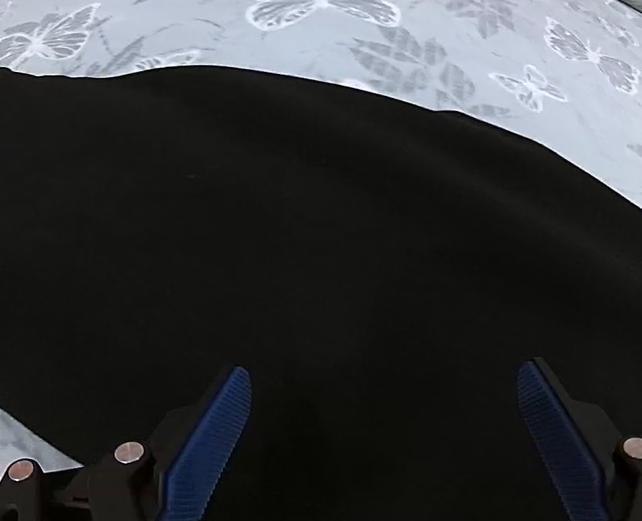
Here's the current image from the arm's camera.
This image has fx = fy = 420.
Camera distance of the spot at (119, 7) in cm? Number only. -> 32.3
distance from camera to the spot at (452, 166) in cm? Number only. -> 20.2
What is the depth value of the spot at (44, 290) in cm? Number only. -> 16.0
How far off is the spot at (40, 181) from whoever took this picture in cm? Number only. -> 18.7
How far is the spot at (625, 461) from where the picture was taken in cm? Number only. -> 5.8
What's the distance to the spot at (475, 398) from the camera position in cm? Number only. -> 15.1
